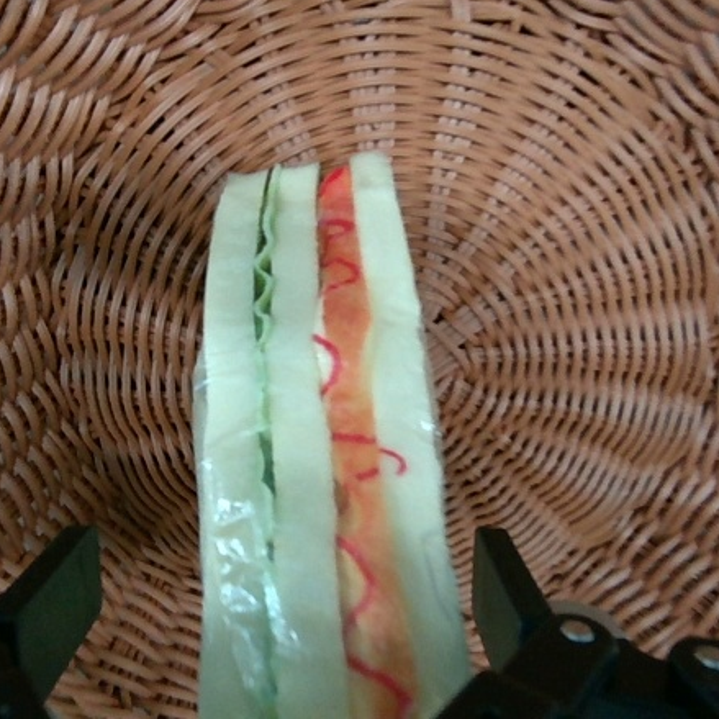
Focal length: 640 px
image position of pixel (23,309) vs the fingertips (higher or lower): higher
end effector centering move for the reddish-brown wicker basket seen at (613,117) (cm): 9.4 right, 11.1 up
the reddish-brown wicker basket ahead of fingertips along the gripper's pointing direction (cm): 4.3
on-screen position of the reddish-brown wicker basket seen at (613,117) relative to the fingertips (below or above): above
